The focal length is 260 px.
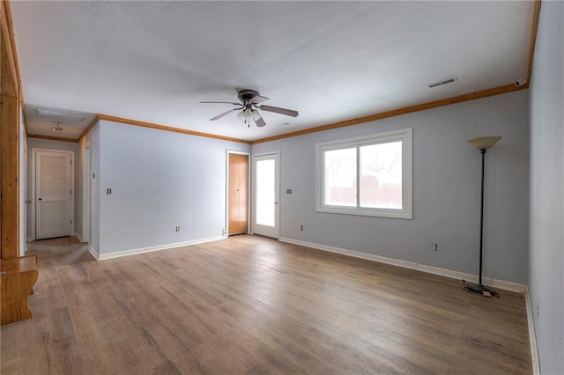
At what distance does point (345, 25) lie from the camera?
2068 millimetres

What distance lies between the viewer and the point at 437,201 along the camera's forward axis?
3.88 meters

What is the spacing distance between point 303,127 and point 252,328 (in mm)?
4093

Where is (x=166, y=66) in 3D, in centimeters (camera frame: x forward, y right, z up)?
(275, -121, 126)

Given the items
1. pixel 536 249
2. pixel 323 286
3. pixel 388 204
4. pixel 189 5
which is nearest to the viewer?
pixel 189 5

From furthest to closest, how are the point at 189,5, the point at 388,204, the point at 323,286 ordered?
the point at 388,204, the point at 323,286, the point at 189,5

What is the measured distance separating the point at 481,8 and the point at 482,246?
2.87 m

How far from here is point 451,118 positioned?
3762 mm

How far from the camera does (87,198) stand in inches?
225

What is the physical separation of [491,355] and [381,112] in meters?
3.48

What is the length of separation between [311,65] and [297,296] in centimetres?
258

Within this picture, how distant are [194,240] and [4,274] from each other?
3.48m

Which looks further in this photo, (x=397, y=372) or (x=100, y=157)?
(x=100, y=157)

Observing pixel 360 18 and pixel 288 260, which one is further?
pixel 288 260

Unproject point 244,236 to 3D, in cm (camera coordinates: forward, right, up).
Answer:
(675, -96, -125)

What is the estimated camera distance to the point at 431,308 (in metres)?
2.80

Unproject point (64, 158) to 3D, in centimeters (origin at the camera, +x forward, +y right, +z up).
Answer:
(669, -551, 73)

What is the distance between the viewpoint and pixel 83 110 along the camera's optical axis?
4.37 m

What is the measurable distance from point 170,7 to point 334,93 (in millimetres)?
2254

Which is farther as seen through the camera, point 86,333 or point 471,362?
point 86,333

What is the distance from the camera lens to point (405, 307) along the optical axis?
282cm

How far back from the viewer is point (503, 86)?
3.29m

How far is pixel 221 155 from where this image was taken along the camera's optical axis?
6.40 metres
